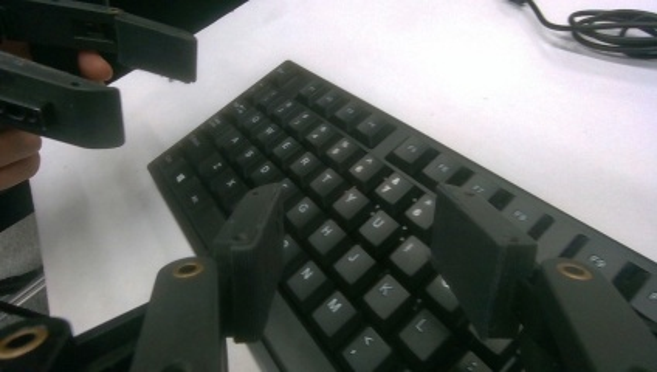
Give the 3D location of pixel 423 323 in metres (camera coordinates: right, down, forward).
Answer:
(0.034, 0.048, 0.119)

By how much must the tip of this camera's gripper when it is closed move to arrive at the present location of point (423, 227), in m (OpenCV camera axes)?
(0.031, 0.008, 0.027)

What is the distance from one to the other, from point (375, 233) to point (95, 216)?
202 millimetres

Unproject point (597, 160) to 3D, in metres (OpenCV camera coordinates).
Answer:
(0.130, -0.013, 0.160)

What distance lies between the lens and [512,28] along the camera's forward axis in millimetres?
234

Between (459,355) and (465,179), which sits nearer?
(459,355)

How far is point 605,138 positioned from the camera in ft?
0.544

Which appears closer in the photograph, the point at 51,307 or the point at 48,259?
the point at 51,307

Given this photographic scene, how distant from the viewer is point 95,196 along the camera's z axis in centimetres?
24.5

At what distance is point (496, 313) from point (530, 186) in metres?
0.113

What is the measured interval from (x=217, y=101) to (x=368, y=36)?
133mm

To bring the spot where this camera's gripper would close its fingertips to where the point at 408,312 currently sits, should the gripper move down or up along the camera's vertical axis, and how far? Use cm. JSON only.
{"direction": "down", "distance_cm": 3.8}

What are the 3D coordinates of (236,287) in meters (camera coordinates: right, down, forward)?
(-0.019, 0.020, 0.068)

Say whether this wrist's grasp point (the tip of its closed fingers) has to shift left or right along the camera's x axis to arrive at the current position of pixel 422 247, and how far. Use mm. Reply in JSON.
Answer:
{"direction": "right", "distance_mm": 29}

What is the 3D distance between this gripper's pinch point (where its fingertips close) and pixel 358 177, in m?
0.052

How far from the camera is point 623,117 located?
17.0 centimetres

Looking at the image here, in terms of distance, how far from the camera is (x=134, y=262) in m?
0.199

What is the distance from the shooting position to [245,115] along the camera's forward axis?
0.724 feet

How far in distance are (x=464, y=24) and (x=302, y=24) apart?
5.62 inches

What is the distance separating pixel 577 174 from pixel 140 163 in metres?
0.276

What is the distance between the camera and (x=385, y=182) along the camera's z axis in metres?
0.157

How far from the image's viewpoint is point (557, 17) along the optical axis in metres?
0.229

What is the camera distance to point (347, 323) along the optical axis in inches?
4.96

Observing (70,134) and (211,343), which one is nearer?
(211,343)

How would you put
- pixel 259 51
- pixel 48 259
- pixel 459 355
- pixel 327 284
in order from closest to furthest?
1. pixel 459 355
2. pixel 327 284
3. pixel 48 259
4. pixel 259 51

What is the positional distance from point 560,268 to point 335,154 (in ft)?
0.402

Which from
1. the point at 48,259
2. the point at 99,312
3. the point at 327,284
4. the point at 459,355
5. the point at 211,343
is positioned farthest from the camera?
the point at 48,259
